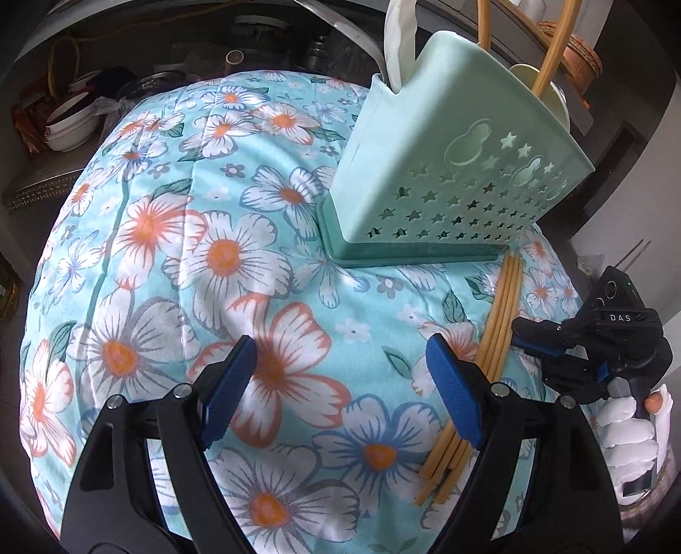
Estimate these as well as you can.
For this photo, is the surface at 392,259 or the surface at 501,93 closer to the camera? surface at 501,93
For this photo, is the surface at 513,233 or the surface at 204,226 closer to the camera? surface at 204,226
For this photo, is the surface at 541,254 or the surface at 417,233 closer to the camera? surface at 417,233
